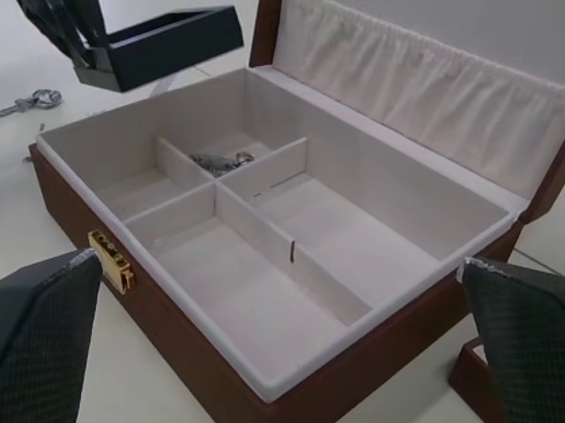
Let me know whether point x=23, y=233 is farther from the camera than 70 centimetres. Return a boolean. false
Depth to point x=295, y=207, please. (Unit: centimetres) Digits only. 35.2
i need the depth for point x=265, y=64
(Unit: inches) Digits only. 15.8
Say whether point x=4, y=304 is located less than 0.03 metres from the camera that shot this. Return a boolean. false
